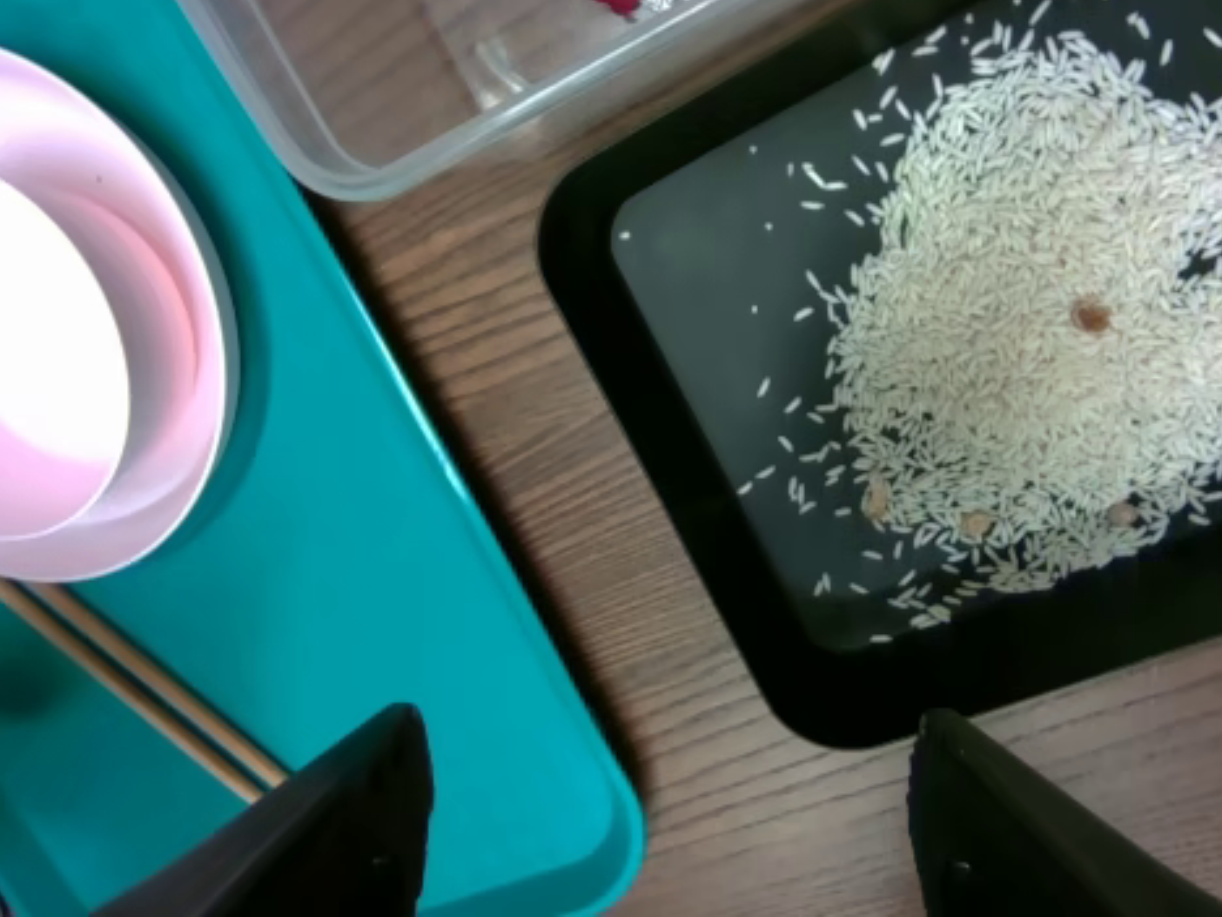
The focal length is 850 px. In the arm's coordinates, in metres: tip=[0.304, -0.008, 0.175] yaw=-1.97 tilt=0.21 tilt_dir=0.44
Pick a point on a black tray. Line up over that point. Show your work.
Black tray: at (664, 259)
Where the gripper would land: (761, 390)
Offset right in the image ≈ -0.031 m
Offset up in the image ≈ 0.040 m
Image right, in the arm's axes = (cos(yaw), sin(yaw)) = (cos(-1.97), sin(-1.97)) = (-0.389, -0.921)
Image up, in the arm's axes = (-sin(yaw), cos(yaw)) = (0.921, -0.389)
Move = offset right × image right + offset up × image up = -0.031 × (-0.389, -0.921) + 0.040 × (0.921, -0.389) = (0.049, 0.013) m
Goal = tip + move = (0.304, -0.008) + (0.049, 0.013) = (0.353, 0.005) m
Length of the move = √(0.049² + 0.013²) = 0.051 m
Lined up already (within 0.02 m)? 0.051 ≥ 0.02, so no
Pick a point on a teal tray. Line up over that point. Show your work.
Teal tray: at (327, 602)
Where the gripper would land: (761, 390)
Offset right in the image ≈ -0.160 m
Offset up in the image ≈ -0.088 m
Image right, in the arm's axes = (cos(yaw), sin(yaw)) = (cos(-1.97), sin(-1.97)) = (-0.389, -0.921)
Image up, in the arm's axes = (-sin(yaw), cos(yaw)) = (0.921, -0.389)
Move = offset right × image right + offset up × image up = -0.160 × (-0.389, -0.921) + (-0.088) × (0.921, -0.389) = (-0.019, 0.182) m
Goal = tip + move = (0.304, -0.008) + (-0.019, 0.182) = (0.285, 0.174) m
Length of the move = √((-0.019)² + 0.182²) = 0.183 m
Lined up already (within 0.02 m)? 0.183 ≥ 0.02, so no
